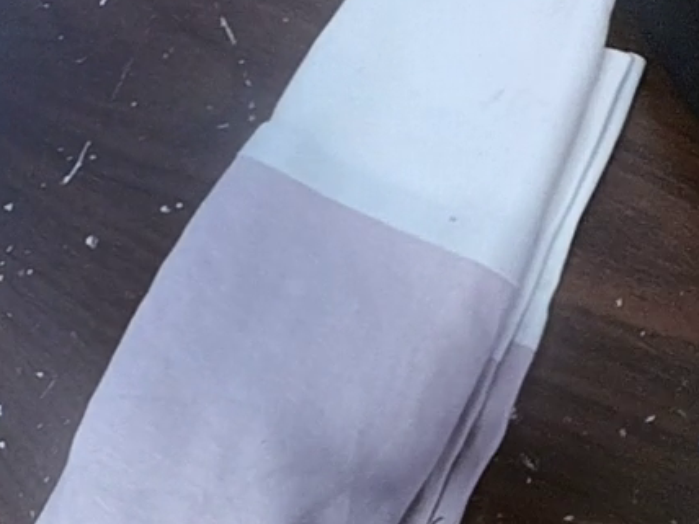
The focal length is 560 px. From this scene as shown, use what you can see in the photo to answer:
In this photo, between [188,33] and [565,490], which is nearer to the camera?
[565,490]

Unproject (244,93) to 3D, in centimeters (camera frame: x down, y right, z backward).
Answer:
(-4.6, -2.8, -14.5)

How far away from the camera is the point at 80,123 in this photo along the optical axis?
0.16 metres

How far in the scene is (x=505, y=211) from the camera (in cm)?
10.6

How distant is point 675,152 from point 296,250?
0.09m

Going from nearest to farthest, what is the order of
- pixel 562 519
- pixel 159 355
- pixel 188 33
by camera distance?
pixel 562 519
pixel 159 355
pixel 188 33

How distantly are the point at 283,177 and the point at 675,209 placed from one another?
91mm

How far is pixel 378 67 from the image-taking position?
127 millimetres

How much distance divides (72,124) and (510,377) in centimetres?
15.1

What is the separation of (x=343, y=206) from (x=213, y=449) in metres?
0.06

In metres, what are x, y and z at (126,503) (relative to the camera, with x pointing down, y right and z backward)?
(0.062, -0.056, -0.124)

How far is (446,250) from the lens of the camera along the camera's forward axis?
4.32 inches

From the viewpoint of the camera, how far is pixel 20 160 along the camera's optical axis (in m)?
0.17

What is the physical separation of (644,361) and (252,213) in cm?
9.5

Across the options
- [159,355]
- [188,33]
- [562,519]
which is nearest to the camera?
[562,519]

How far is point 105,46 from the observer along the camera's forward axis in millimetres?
164

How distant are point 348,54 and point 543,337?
8.1cm

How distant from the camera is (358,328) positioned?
11.7cm

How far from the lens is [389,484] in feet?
0.35

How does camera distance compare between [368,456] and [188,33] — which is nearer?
[368,456]

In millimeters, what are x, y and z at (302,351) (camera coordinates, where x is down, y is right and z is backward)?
(20, -10, -121)

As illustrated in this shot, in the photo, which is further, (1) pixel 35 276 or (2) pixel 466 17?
(1) pixel 35 276

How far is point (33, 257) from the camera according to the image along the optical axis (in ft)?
0.52
